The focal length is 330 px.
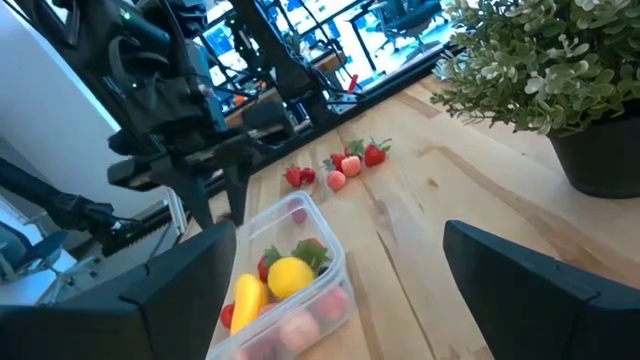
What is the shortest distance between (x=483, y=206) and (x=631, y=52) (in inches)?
6.60

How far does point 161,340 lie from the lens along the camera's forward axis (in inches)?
2.48

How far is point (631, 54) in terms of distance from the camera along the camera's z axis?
0.174m

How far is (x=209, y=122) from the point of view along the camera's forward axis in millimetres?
300

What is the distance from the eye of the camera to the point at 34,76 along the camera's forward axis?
311.4 cm

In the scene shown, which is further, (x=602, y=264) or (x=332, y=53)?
(x=332, y=53)

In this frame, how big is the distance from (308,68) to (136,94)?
0.455 m

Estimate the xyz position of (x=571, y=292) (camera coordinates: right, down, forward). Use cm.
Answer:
(4.9, 2.2, 6.2)

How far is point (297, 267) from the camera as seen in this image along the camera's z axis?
321 mm

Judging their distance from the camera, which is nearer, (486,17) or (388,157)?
(486,17)

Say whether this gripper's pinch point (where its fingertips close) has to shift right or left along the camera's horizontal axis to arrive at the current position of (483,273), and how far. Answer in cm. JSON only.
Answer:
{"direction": "right", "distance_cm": 3.4}

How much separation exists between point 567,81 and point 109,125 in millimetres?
3967

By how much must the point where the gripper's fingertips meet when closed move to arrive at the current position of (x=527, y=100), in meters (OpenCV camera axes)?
(0.123, -0.070, 0.097)

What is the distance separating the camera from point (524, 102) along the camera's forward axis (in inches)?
8.18

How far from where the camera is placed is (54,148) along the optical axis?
334.0 centimetres

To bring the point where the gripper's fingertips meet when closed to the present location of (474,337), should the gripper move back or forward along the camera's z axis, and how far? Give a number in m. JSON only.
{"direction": "forward", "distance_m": 0.111}

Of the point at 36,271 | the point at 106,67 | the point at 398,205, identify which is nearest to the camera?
the point at 106,67

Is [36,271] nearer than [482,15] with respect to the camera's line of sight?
No

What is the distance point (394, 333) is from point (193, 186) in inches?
8.63

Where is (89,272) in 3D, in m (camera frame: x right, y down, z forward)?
(-2.413, 0.974, 3.372)

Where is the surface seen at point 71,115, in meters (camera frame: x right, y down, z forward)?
(-2.525, -0.657, 3.271)

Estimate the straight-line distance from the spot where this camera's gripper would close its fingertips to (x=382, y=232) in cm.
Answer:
25.9

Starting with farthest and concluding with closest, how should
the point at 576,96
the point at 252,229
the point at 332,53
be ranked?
the point at 332,53
the point at 252,229
the point at 576,96

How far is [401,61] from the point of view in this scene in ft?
11.731

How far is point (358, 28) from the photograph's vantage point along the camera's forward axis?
3448 mm

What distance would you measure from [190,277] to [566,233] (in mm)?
280

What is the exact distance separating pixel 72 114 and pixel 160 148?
384.6 centimetres
